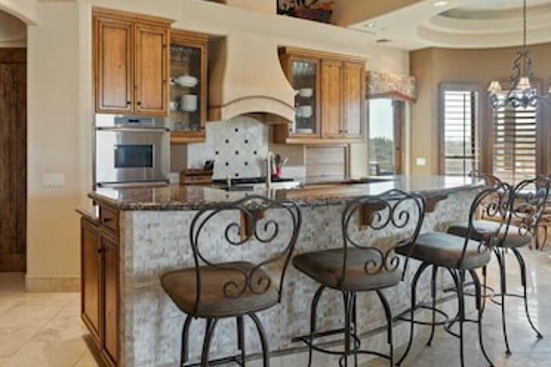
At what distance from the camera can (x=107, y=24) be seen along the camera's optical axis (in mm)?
4150

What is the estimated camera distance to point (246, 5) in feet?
17.3

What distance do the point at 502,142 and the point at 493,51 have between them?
59.5 inches

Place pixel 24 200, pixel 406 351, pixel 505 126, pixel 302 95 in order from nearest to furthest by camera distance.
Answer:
pixel 406 351, pixel 24 200, pixel 302 95, pixel 505 126

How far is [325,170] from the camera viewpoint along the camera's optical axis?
6705 mm

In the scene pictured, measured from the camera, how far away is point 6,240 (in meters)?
4.66

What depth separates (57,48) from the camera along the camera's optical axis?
154 inches

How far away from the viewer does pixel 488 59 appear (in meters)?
7.64

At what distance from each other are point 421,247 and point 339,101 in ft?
12.6

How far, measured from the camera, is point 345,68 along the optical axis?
21.1 ft

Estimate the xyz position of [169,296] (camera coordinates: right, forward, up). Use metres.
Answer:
(-0.51, 2.20, -0.53)

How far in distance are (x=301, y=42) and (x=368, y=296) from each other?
3817mm

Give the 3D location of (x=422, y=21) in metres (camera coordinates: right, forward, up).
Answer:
(1.87, 5.83, 2.09)

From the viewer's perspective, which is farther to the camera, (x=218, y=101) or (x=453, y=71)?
(x=453, y=71)

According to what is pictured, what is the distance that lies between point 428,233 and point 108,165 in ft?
9.33

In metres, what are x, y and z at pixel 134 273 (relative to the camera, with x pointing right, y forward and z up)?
(-0.70, 2.24, -0.43)

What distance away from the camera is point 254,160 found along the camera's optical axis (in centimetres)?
601

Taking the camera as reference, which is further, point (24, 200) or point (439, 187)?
point (24, 200)

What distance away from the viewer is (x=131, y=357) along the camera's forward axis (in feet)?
7.44

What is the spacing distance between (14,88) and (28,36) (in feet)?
3.03

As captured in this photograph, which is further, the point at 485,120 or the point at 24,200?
the point at 485,120

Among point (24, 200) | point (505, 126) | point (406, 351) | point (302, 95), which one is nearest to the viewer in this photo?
point (406, 351)

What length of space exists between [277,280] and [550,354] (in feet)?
6.25
